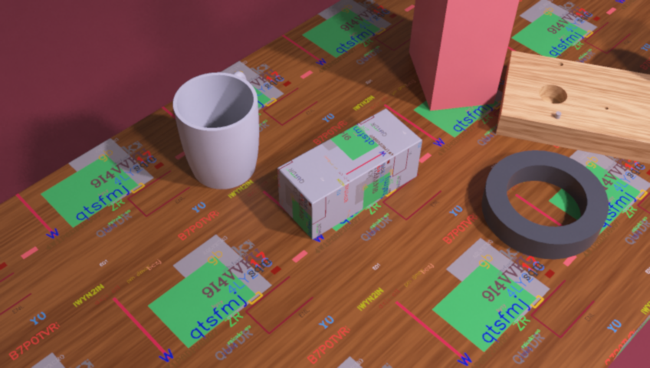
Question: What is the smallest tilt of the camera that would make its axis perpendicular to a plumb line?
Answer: 50°

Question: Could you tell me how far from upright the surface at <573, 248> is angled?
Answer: 0°

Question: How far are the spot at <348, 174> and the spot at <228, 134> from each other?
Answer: 12 cm

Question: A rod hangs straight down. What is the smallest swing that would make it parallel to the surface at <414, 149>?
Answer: 1°

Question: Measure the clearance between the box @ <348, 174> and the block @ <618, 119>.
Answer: 11 cm

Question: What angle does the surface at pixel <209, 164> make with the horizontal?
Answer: 86°

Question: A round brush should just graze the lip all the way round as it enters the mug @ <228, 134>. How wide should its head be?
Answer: 7 cm

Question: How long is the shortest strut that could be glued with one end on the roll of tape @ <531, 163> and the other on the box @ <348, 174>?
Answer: 7 cm

